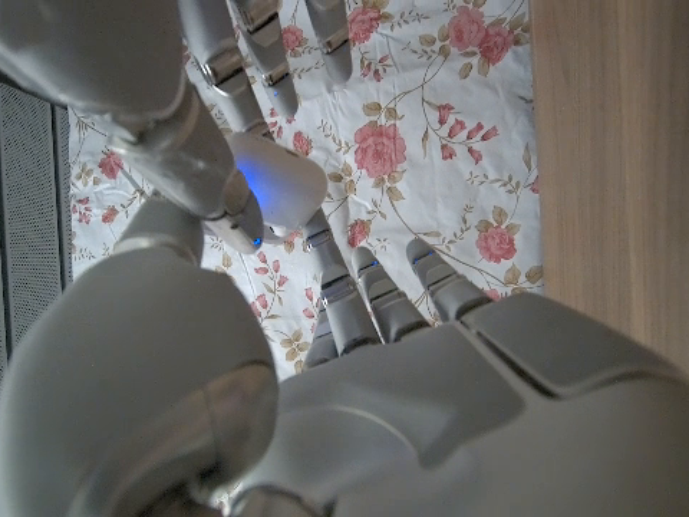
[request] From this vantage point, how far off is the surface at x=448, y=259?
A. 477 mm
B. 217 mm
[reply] A
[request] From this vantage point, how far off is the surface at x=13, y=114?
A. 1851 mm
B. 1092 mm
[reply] B
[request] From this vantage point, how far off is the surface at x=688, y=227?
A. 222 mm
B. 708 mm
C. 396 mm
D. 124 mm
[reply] A
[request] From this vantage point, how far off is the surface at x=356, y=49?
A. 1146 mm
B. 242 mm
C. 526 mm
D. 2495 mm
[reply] C
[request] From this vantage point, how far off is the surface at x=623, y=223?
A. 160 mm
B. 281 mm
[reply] B
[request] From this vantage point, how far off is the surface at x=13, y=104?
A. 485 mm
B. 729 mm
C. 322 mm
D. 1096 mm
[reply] D
